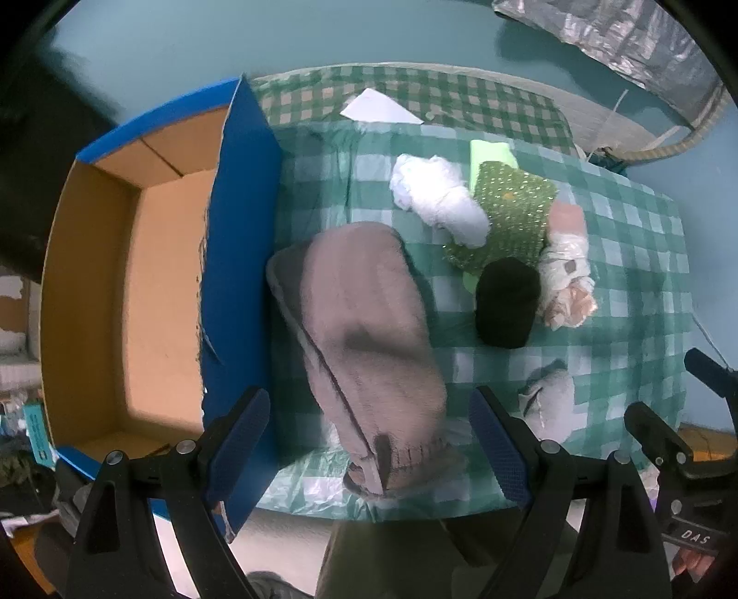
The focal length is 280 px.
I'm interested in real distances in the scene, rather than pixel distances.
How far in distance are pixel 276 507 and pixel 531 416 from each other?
24.9 cm

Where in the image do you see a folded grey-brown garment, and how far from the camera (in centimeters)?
(365, 341), 19.2 centimeters

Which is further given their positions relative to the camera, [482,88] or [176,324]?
[482,88]

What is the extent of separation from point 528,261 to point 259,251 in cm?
21.9

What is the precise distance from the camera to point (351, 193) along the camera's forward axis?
23.9cm

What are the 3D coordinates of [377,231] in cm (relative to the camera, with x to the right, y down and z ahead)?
(0.8, -6.2, 21.7)

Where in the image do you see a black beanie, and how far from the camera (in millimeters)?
[505, 302], 190 millimeters

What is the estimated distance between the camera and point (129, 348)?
23.0 cm

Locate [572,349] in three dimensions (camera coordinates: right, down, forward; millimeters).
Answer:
(202, 39, 223)

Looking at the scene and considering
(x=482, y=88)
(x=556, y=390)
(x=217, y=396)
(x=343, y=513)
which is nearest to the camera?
(x=217, y=396)

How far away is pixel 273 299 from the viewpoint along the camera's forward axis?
0.763ft

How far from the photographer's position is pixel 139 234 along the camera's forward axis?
0.241m

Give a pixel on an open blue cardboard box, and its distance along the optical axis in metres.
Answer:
(139, 295), 0.235 metres

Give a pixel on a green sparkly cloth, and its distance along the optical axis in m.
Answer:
(508, 221), 0.208 m

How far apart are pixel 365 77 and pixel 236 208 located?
70.5 centimetres

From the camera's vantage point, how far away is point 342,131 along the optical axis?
0.242m

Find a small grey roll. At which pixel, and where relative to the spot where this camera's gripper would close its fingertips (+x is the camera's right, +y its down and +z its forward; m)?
(549, 399), offset (0.150, 0.038, 0.058)

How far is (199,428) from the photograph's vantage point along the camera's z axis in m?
0.221

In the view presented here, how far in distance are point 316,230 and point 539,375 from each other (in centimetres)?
24.3

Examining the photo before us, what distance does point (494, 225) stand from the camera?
0.214m

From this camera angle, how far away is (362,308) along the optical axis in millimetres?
197

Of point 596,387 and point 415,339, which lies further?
point 596,387
